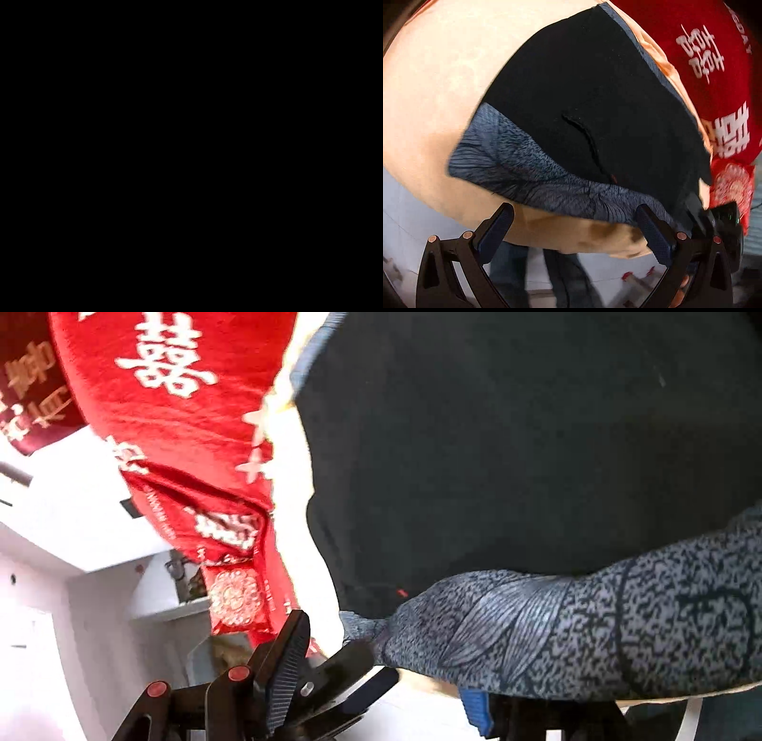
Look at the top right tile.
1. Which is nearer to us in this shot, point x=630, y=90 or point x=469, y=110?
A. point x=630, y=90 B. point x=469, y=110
B.
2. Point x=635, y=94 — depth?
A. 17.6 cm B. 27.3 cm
A.
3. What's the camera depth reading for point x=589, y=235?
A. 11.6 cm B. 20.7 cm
B.
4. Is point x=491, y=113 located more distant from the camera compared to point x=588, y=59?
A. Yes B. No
B.
